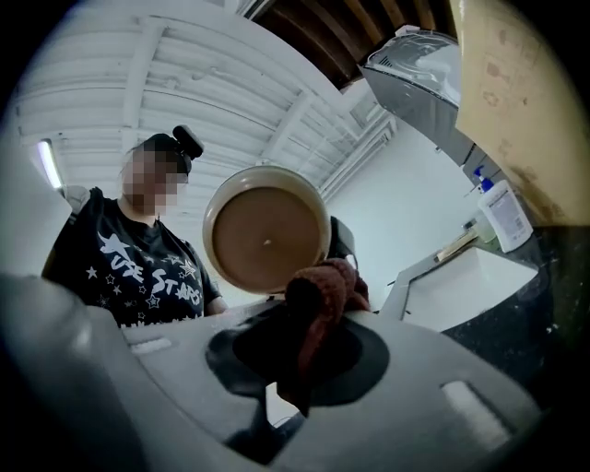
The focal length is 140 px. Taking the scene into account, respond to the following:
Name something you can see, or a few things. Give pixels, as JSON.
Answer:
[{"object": "bunched red-brown cloth", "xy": [323, 294]}]

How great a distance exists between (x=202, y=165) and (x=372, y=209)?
9.302 feet

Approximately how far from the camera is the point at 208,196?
207.8 cm

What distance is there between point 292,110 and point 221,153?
1.076 m

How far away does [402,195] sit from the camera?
196.5cm

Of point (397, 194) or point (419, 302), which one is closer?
point (419, 302)

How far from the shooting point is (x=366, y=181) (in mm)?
2424

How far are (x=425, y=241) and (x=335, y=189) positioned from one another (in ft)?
6.303

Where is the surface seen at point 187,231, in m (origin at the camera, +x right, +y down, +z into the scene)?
(-2.313, -0.021, 2.483)

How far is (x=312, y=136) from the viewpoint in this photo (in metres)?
1.952

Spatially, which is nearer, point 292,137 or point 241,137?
point 241,137

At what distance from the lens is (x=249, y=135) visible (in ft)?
5.150

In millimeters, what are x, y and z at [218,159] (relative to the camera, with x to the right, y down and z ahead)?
(-1089, -1016, 1643)

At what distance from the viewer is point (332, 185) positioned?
2.659 metres

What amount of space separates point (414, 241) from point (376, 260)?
72.6cm

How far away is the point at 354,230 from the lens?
263.4 cm

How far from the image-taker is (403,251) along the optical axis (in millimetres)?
1966

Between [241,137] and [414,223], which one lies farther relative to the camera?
[414,223]
